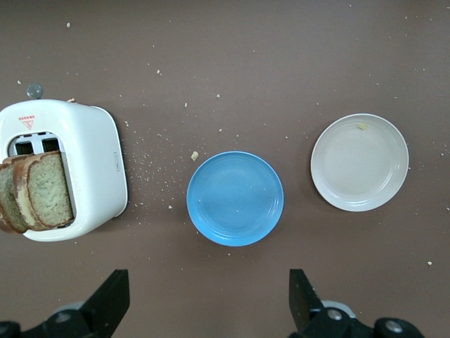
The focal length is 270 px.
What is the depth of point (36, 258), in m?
0.60
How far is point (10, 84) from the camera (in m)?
0.56
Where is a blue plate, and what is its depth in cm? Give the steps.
Pixel: (235, 198)
Edge pixels: (192, 177), (278, 220)
Span in pixels = √((278 - 192)² + (220 - 177)²) = 96 px
Actual span ≈ 19.6 cm
Depth = focal length × actual span / span in pixels = 270 × 19.6 / 96 = 55.1 cm
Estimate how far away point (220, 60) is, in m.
0.55
